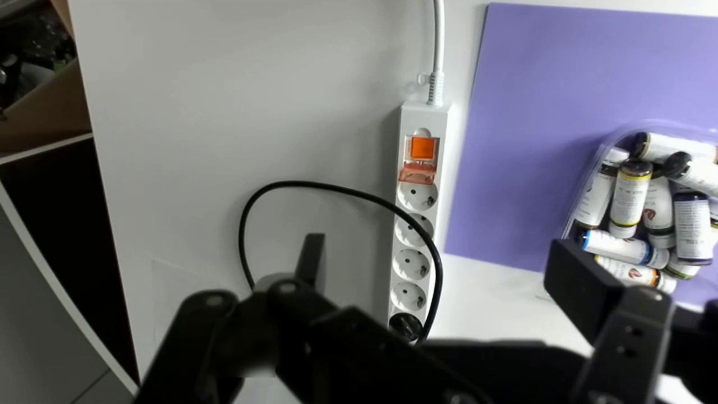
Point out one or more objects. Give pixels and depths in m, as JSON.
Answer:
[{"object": "sockets", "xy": [412, 265], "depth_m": 0.461}, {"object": "plug", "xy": [405, 326], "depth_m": 0.495}]

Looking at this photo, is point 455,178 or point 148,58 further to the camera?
point 148,58

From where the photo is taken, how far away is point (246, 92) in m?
0.465

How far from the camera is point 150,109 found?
20.14 inches

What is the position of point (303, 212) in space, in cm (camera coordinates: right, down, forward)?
(-7.2, 1.1, 50.8)

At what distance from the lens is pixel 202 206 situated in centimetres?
55.0

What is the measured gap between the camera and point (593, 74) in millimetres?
363

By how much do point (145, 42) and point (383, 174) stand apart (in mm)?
315

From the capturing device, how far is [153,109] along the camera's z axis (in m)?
0.510

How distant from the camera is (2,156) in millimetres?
1045

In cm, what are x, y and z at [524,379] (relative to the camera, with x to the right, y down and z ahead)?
(3.4, 3.6, 8.5)

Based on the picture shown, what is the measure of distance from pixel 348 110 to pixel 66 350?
87.6 cm

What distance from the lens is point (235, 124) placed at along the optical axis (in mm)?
486

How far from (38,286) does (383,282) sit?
807mm

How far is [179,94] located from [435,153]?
12.37 inches

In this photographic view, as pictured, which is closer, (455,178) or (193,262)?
(455,178)

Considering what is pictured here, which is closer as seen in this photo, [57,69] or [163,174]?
[163,174]

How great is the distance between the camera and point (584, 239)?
399mm
